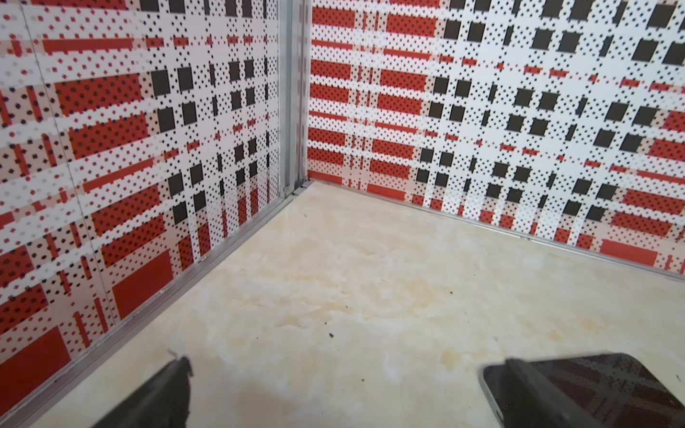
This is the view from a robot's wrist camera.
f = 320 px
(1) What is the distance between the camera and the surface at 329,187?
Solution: 525 mm
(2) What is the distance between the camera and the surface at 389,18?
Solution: 437 mm
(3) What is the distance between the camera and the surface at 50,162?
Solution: 243 mm
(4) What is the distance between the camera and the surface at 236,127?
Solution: 430 mm
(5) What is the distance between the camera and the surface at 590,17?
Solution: 366 mm
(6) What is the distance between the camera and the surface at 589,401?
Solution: 251 mm
